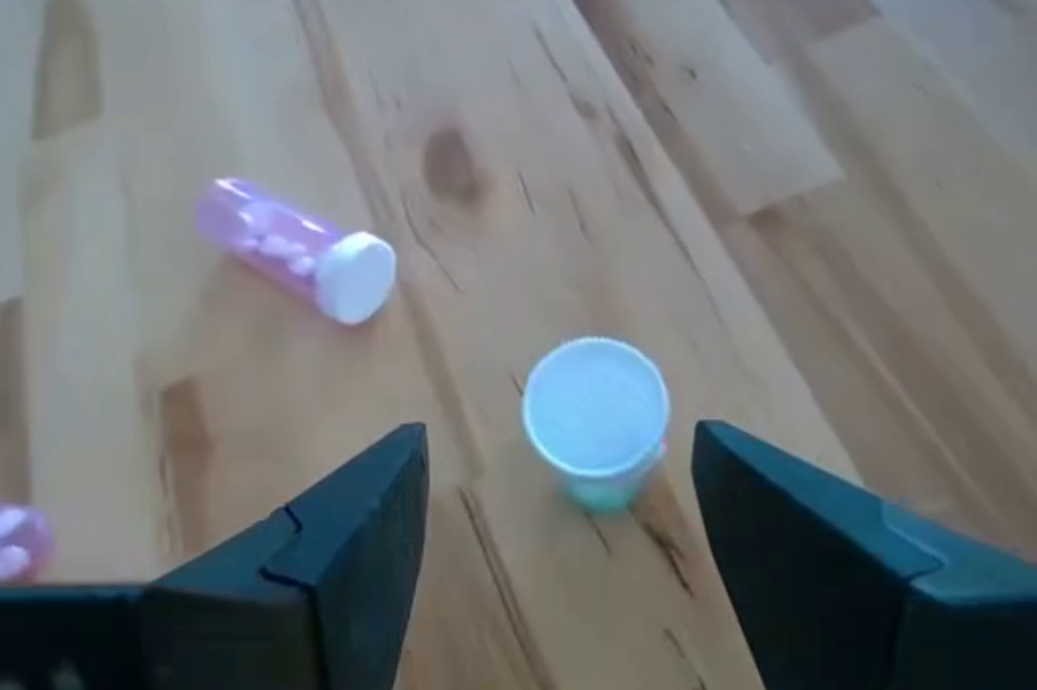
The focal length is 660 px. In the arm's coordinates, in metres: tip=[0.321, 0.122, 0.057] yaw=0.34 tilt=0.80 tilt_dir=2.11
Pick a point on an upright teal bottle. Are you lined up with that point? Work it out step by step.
Upright teal bottle: pixel (596, 426)
Where the gripper would land if it went straight down: (576, 456)
Gap right in the picture ≈ 0.004 m
Gap up in the picture ≈ 0.005 m
Picture right, in the arm's axes = (cos(yaw), sin(yaw)) = (cos(0.34), sin(0.34)) = (0.943, 0.333)
Picture up, in the arm's axes = (-sin(yaw), cos(yaw)) = (-0.333, 0.943)
Move = gap right × picture right + gap up × picture up = 0.004 × (0.943, 0.333) + 0.005 × (-0.333, 0.943) = (0.002, 0.006) m
New position = tip + move = (0.321, 0.122) + (0.002, 0.006) = (0.323, 0.128) m
Length of the move = √(0.002² + 0.006²) = 0.006 m
Lined up (within 0.02 m)? 0.006 < 0.02, so yes
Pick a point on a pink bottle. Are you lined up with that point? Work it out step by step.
Pink bottle: pixel (297, 251)
Where the gripper would land if it went straight down: (576, 456)
Gap right in the picture ≈ -0.084 m
Gap up in the picture ≈ 0.074 m
Picture right, in the arm's axes = (cos(yaw), sin(yaw)) = (cos(0.34), sin(0.34)) = (0.943, 0.333)
Picture up, in the arm's axes = (-sin(yaw), cos(yaw)) = (-0.333, 0.943)
Move = gap right × picture right + gap up × picture up = -0.084 × (0.943, 0.333) + 0.074 × (-0.333, 0.943) = (-0.104, 0.042) m
New position = tip + move = (0.321, 0.122) + (-0.104, 0.042) = (0.217, 0.164) m
Length of the move = √((-0.104)² + 0.042²) = 0.112 m
Lined up (within 0.02 m)? 0.112 ≥ 0.02, so no
